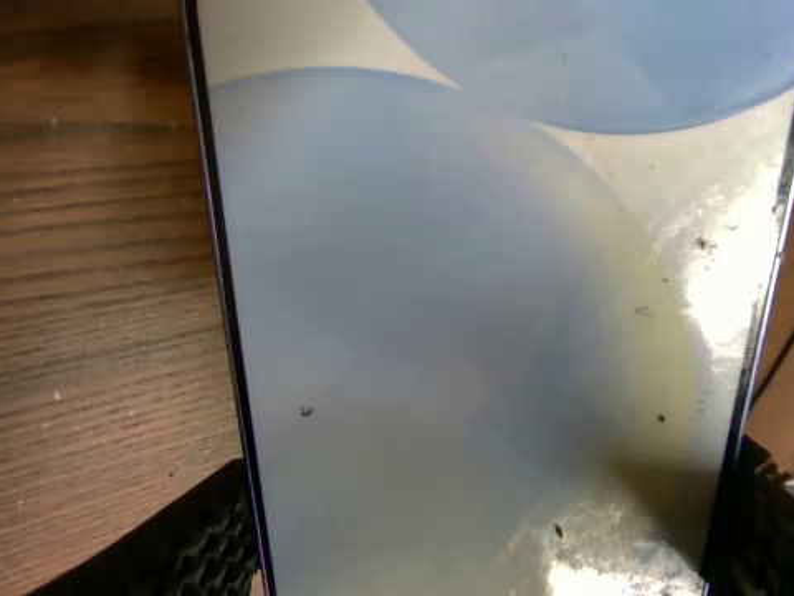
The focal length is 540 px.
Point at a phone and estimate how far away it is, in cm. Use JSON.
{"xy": [502, 168], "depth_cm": 6.5}
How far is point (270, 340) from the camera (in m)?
0.07
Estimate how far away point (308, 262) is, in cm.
6.5
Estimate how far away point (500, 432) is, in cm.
7.6
